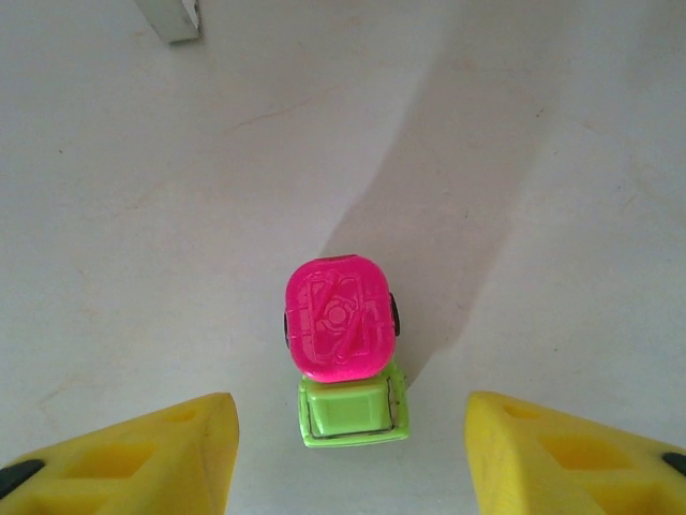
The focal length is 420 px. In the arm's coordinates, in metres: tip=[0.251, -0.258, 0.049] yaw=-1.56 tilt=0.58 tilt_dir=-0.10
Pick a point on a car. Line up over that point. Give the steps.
Car: pixel (341, 343)
Spot straight below the gripper: (349, 409)
Error right in the image ≈ -0.002 m
Error up in the image ≈ 0.015 m
Image right, in the arm's axes = (cos(yaw), sin(yaw)) = (cos(-1.56), sin(-1.56)) = (0.011, -1.000)
Image up, in the arm's axes = (-sin(yaw), cos(yaw)) = (1.000, 0.011)
Move = error right · image right + error up · image up = -0.002 · (0.011, -1.000) + 0.015 · (1.000, 0.011) = (0.015, 0.002) m
Goal = tip + move = (0.251, -0.258) + (0.015, 0.002) = (0.266, -0.256) m
Distance to move = √(0.015² + 0.002²) = 0.015 m
Lined up already (within 0.02 m)? 0.015 < 0.02, so yes
